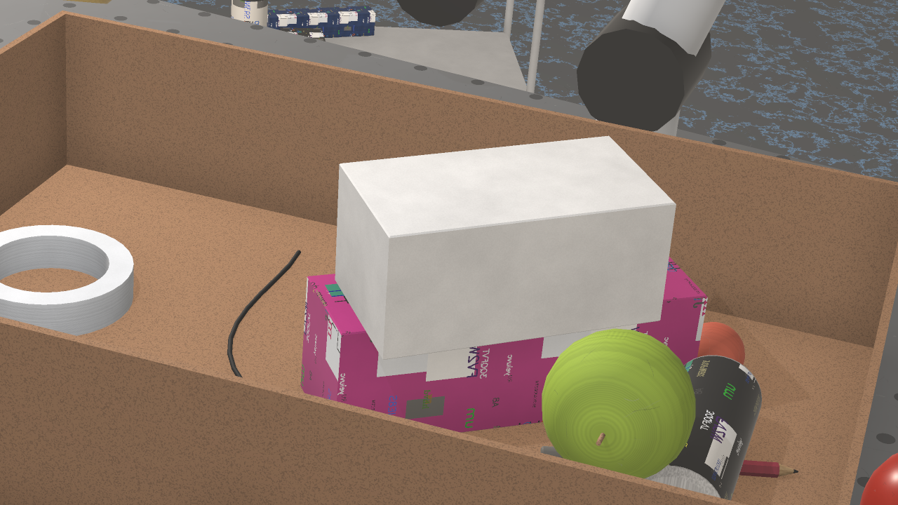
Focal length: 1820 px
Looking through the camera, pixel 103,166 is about 52.0 inches away.
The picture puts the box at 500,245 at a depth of 38.2 inches.
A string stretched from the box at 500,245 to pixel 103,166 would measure 17.8 inches.
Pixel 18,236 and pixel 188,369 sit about 13.6 inches from each other.
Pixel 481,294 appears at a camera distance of 38.6 inches.
